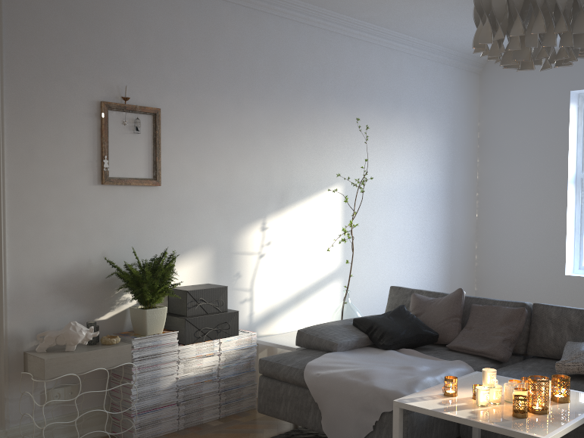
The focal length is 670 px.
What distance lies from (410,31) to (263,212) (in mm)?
2132

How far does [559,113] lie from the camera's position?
628cm

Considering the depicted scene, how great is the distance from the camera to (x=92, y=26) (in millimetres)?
3781

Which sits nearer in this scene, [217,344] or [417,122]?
[217,344]

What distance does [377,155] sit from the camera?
5671 mm

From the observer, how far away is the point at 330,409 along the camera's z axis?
11.6 feet

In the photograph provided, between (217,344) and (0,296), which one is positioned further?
(217,344)

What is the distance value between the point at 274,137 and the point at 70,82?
1.56m

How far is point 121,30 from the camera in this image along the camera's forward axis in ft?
12.8

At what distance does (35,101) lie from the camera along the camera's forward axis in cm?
356

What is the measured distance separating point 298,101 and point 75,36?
176cm

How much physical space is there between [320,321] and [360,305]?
49 cm

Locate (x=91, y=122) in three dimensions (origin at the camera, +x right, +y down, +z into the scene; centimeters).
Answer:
(-112, -54, 378)

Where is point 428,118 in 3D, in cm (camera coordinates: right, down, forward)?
(126, -93, 620)

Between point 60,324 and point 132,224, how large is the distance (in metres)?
0.70

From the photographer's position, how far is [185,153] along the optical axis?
4253 millimetres

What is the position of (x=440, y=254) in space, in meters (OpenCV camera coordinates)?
(1.42, 0.34, 6.41)

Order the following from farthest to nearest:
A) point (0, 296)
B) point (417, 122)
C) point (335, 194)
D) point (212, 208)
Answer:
point (417, 122) → point (335, 194) → point (212, 208) → point (0, 296)

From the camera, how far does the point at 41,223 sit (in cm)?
358

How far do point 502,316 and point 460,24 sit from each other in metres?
2.52

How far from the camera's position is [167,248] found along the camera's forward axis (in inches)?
164

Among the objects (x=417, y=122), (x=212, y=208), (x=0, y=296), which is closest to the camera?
(x=0, y=296)

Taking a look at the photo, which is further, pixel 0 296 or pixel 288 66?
pixel 288 66
